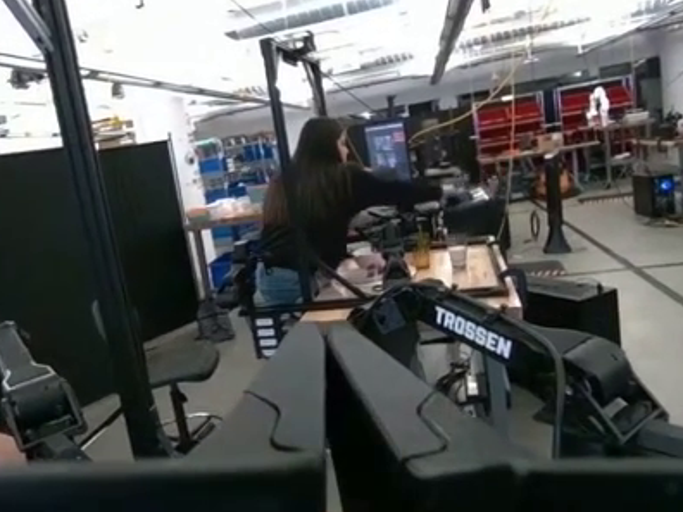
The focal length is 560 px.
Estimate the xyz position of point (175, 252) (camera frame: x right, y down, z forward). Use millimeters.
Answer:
(-1244, -27, 4048)

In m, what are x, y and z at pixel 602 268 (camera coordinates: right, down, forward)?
(2.012, 0.093, 4.687)

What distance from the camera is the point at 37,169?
2.919 meters

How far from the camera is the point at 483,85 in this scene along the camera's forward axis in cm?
535.0

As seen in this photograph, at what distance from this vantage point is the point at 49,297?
2981 mm

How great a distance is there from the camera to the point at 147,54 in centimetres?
434.6

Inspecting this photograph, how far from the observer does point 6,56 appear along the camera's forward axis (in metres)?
3.194

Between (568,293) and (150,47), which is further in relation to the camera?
(150,47)

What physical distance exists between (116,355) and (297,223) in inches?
55.52

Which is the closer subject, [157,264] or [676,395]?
[676,395]

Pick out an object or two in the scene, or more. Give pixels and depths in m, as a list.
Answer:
- person (316, 207): 2.172 m

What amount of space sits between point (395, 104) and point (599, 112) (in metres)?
1.774

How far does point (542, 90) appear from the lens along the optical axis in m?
5.388

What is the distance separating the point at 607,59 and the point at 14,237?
16.662 ft

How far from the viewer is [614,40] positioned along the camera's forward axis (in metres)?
5.141

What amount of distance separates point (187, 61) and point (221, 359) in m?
2.546

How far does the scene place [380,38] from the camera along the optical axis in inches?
190.46

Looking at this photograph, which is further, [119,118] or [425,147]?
[119,118]
